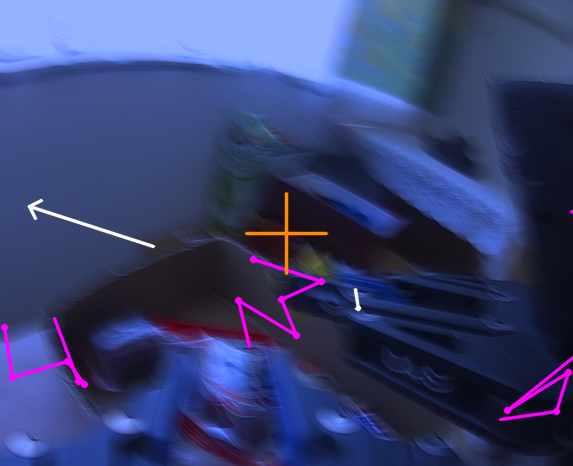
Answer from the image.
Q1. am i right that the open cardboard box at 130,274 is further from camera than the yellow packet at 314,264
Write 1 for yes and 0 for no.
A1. 1

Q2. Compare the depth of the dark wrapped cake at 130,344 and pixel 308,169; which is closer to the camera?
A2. dark wrapped cake at 130,344

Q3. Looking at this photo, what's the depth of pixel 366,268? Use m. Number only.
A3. 0.718

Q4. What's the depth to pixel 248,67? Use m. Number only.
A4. 0.721

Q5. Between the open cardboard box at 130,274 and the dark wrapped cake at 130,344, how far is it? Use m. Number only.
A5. 0.055

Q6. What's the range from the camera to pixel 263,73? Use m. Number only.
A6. 0.770

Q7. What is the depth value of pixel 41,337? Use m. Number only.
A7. 0.203

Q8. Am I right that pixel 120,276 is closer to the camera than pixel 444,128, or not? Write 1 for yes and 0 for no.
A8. 1

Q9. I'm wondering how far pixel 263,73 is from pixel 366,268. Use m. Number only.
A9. 0.534

